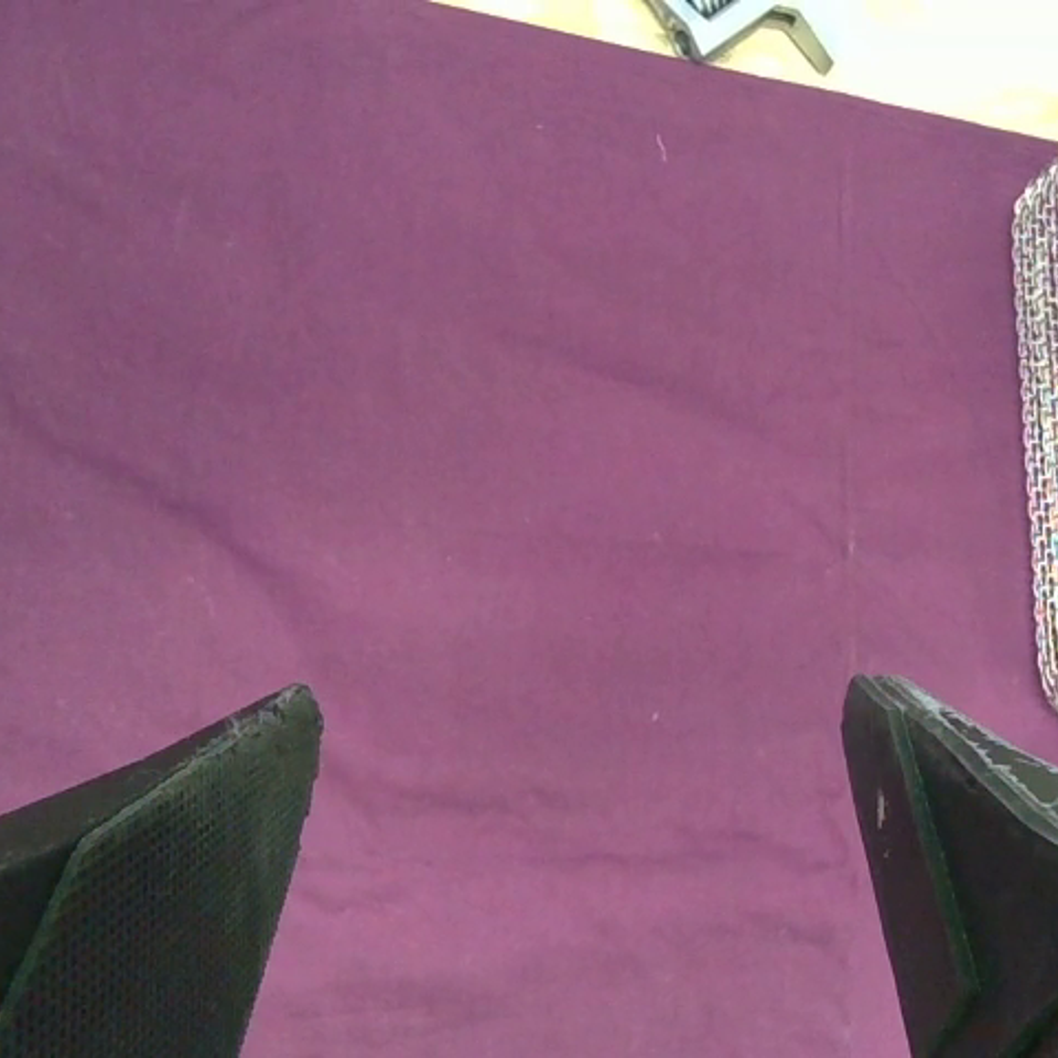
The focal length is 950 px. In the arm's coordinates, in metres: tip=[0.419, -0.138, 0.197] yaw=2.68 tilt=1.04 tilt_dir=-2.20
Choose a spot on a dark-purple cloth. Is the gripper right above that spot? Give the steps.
Dark-purple cloth: pixel (389, 351)
Spot straight below the gripper: (470, 698)
Gap right in the picture ≈ -0.032 m
Gap up in the picture ≈ 0.117 m
Picture right, in the arm's axes = (cos(yaw), sin(yaw)) = (cos(2.68), sin(2.68)) = (-0.895, 0.445)
Picture up, in the arm's axes = (-sin(yaw), cos(yaw)) = (-0.445, -0.895)
Move = gap right × picture right + gap up × picture up = -0.032 × (-0.895, 0.445) + 0.117 × (-0.445, -0.895) = (-0.023, -0.119) m
New position = tip + move = (0.419, -0.138) + (-0.023, -0.119) = (0.396, -0.257) m
Distance to move = √((-0.023)² + (-0.119)²) = 0.121 m
Lined up (within 0.02 m)? 0.121 ≥ 0.02, so no
